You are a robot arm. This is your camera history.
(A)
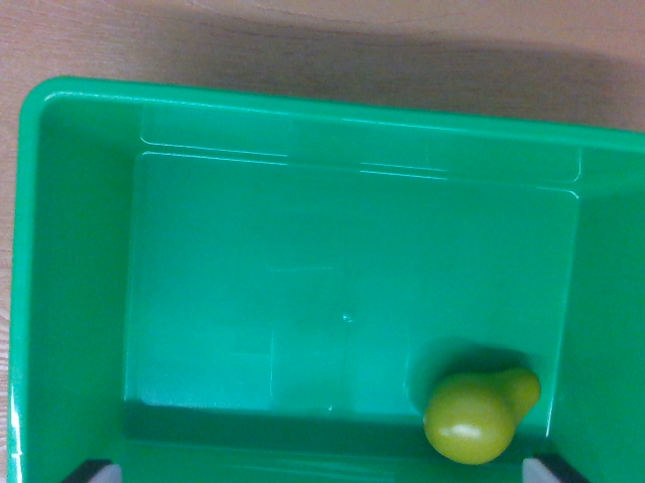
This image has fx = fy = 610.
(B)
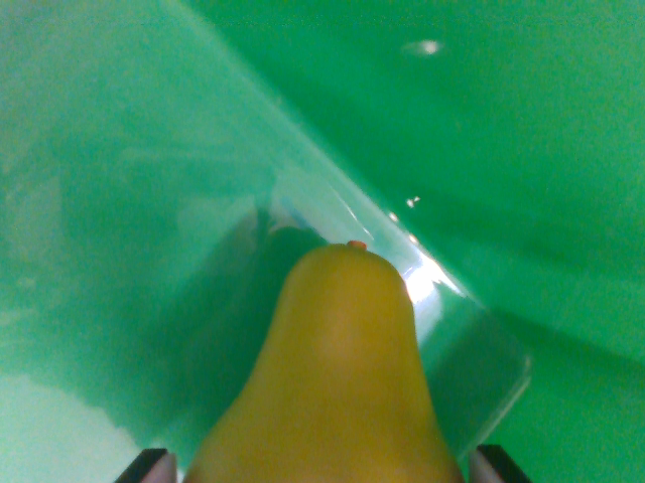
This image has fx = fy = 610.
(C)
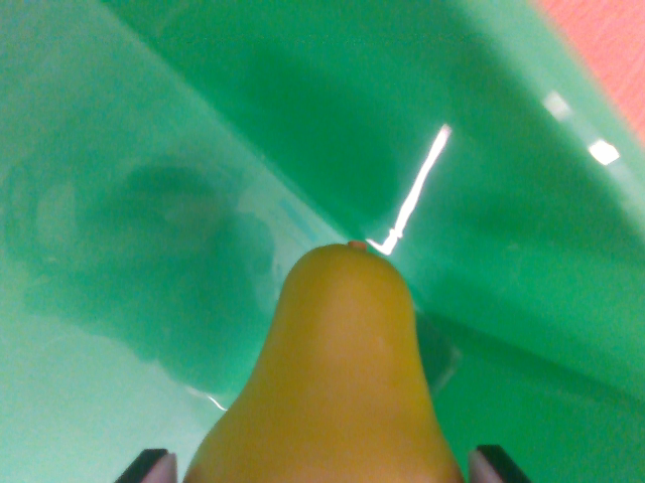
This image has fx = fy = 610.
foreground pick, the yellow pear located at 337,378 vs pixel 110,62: the yellow pear located at 337,378
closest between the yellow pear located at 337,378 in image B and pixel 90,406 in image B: the yellow pear located at 337,378 in image B
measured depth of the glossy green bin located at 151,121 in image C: 20.7 centimetres
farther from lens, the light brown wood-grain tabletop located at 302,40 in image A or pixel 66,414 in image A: the light brown wood-grain tabletop located at 302,40 in image A
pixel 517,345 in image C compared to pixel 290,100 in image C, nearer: pixel 290,100 in image C
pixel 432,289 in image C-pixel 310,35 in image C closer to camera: pixel 310,35 in image C
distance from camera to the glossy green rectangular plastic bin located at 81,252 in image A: 37.7 centimetres
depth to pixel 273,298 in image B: 16.9 centimetres
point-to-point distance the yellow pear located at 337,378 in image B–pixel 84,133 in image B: 8.6 centimetres
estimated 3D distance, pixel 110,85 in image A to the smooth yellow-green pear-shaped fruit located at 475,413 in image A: 31.4 centimetres
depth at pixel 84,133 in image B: 15.0 centimetres
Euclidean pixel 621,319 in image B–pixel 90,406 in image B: 13.1 centimetres
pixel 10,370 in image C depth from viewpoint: 20.0 centimetres
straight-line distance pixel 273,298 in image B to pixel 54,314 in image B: 5.5 centimetres
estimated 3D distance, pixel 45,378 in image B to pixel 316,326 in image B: 7.3 centimetres
